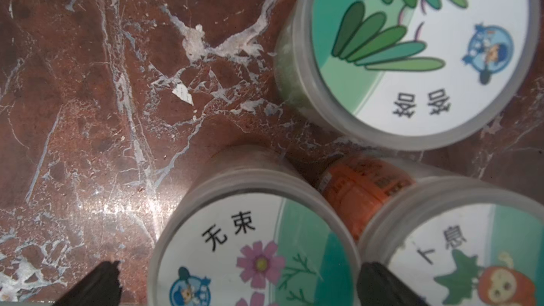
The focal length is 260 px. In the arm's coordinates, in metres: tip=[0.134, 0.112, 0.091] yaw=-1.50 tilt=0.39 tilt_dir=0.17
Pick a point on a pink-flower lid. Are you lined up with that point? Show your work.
Pink-flower lid: at (252, 272)
Going straight down, the gripper lands at: (240, 268)
Offset right in the picture ≈ 0.004 m
Offset up in the picture ≈ -0.001 m
Picture right, in the arm's axes = (cos(yaw), sin(yaw)) = (cos(-1.50), sin(-1.50)) = (0.071, -0.997)
Picture up, in the arm's axes = (-sin(yaw), cos(yaw)) = (0.997, 0.071)
Move = offset right · picture right + offset up · picture up = 0.004 · (0.071, -0.997) + (-0.001) · (0.997, 0.071) = (-0.001, -0.004) m
Goal = tip + move = (0.134, 0.112) + (-0.001, -0.004) = (0.133, 0.108) m
Length of the move = √((-0.001)² + (-0.004)²) = 0.004 m
Lined up (within 0.02 m)? 0.004 < 0.02, so yes
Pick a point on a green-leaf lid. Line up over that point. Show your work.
Green-leaf lid: at (422, 27)
Going straight down, the gripper lands at: (240, 268)
Offset right in the picture ≈ 0.063 m
Offset up in the picture ≈ 0.084 m
Picture right, in the arm's axes = (cos(yaw), sin(yaw)) = (cos(-1.50), sin(-1.50)) = (0.071, -0.997)
Picture up, in the arm's axes = (-sin(yaw), cos(yaw)) = (0.997, 0.071)
Move = offset right · picture right + offset up · picture up = 0.063 · (0.071, -0.997) + 0.084 · (0.997, 0.071) = (0.088, -0.057) m
Goal = tip + move = (0.134, 0.112) + (0.088, -0.057) = (0.222, 0.055) m
Length of the move = √(0.088² + (-0.057)²) = 0.105 m
Lined up before the move (within 0.02 m)? 0.105 ≥ 0.02, so no
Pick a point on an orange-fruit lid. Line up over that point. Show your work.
Orange-fruit lid: at (473, 275)
Going straight down, the gripper lands at: (240, 268)
Offset right in the picture ≈ 0.088 m
Offset up in the picture ≈ -0.001 m
Picture right, in the arm's axes = (cos(yaw), sin(yaw)) = (cos(-1.50), sin(-1.50)) = (0.071, -0.997)
Picture up, in the arm's axes = (-sin(yaw), cos(yaw)) = (0.997, 0.071)
Move = offset right · picture right + offset up · picture up = 0.088 · (0.071, -0.997) + (-0.001) · (0.997, 0.071) = (0.005, -0.088) m
Goal = tip + move = (0.134, 0.112) + (0.005, -0.088) = (0.139, 0.024) m
Length of the move = √(0.005² + (-0.088)²) = 0.088 m
Lined up before the move (within 0.02 m)? 0.088 ≥ 0.02, so no
